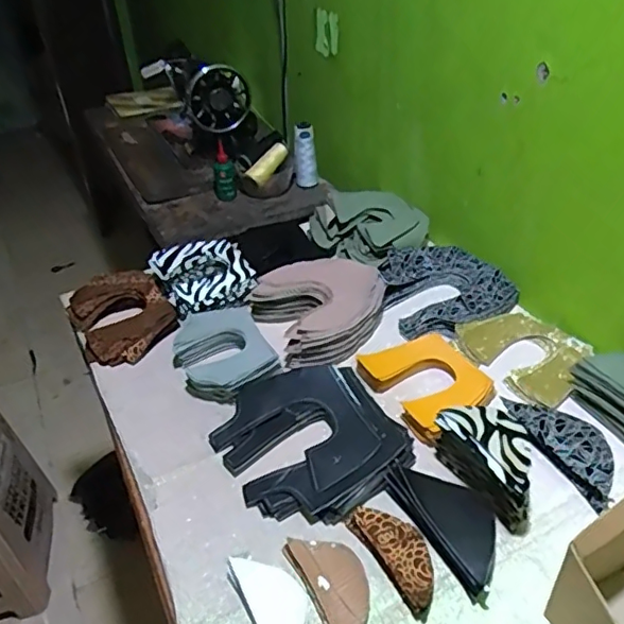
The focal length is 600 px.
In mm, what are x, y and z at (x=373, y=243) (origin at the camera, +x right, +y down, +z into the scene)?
(96, -108, 939)

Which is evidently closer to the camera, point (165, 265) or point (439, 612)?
point (439, 612)

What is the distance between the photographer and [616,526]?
49.8 cm

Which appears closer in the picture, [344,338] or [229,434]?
[229,434]

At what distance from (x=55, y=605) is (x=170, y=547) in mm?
901

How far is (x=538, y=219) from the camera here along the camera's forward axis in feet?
2.65

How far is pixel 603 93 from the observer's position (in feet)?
2.16

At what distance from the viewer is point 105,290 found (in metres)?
0.92

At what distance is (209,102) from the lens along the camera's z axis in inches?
46.07

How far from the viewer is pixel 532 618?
0.55 m

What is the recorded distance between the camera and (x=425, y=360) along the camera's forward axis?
0.78m

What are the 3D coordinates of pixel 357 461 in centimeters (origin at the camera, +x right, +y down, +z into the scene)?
(5.0, 16.4, 65.7)

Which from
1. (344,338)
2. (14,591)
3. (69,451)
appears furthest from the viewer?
(69,451)

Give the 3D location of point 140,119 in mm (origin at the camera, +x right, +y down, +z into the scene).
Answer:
(-424, -477, 1477)

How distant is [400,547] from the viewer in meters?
0.58

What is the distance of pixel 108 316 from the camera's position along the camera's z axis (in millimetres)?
914

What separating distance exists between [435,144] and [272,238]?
31.6 cm

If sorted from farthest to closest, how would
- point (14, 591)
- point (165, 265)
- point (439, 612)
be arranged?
point (14, 591) → point (165, 265) → point (439, 612)

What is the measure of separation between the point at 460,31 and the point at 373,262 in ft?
1.17

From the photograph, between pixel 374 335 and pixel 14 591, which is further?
pixel 14 591

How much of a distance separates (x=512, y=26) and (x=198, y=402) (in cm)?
62.3

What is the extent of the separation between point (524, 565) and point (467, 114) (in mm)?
616

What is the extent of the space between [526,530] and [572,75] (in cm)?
51.1
